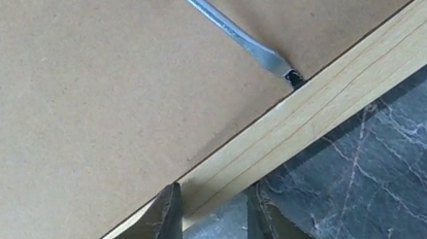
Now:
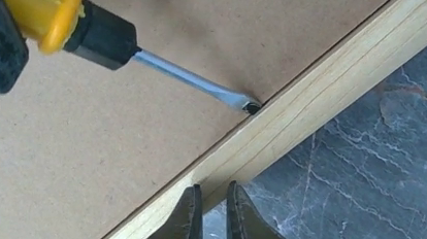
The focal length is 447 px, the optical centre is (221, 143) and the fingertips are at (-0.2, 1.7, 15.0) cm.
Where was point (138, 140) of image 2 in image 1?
[178, 112]
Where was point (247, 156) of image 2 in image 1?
[284, 132]
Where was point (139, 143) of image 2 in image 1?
[178, 115]
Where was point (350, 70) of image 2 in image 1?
[404, 41]
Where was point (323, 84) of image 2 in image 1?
[373, 56]
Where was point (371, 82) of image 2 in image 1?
out of view
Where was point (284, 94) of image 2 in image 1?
[330, 66]
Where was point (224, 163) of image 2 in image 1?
[259, 139]
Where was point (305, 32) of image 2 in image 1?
[359, 2]
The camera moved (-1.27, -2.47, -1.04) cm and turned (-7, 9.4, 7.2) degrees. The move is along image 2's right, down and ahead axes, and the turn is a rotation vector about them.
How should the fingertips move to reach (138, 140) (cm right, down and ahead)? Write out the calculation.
Same point in image 1: (178, 112)
Lens distortion: small
Corrected for the turn = (178, 112) rotated by (7, -9.4, -7.2) degrees = (94, 65)
Parallax in y = 65 - 140 = -75 px
Pixels from centre = 65 - 143 = -78 px
Depth = (focal length * move down - pixels from centre * move ahead) / parallax = (447 * (-2.47) - (-78) * (-1.04)) / (-75) = (-1104.09 - 81.12) / (-75) = -1185.21 / (-75) = 15.8 cm
Right of the camera = (x - centre x) * depth / focal length = (138 - 221) * 15.8 / 447 = -2.9 cm
Down from the camera = (y - centre y) * depth / focal length = (140 - 143) * 15.8 / 447 = -0.1 cm
From the fingertips = (right, down, depth) - fingertips = (-2.9, -0.1, 15.8) - (-0.2, 1.7, 15.0) = (-2.7, -1.8, 0.8) cm
Would the fingertips close on that exact spot? no
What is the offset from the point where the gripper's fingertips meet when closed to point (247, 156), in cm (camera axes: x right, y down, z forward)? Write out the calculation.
Same point in image 1: (284, 132)
Lens distortion: small
Corrected for the turn = (284, 132) rotated by (7, -9.4, -7.2) degrees = (205, 74)
Parallax in y = 74 - 156 = -82 px
Pixels from centre = 74 - 143 = -69 px
Depth = (focal length * move down - pixels from centre * move ahead) / parallax = (447 * (-2.47) - (-69) * (-1.04)) / (-82) = (-1104.09 - 71.76) / (-82) = -1175.85 / (-82) = 14.3 cm
Right of the camera = (x - centre x) * depth / focal length = (247 - 221) * 14.3 / 447 = 0.8 cm
Down from the camera = (y - centre y) * depth / focal length = (156 - 143) * 14.3 / 447 = 0.4 cm
From the fingertips = (right, down, depth) - fingertips = (0.8, 0.4, 14.3) - (-0.2, 1.7, 15.0) = (1.0, -1.3, -0.7) cm
Would the fingertips close on that exact spot? maybe
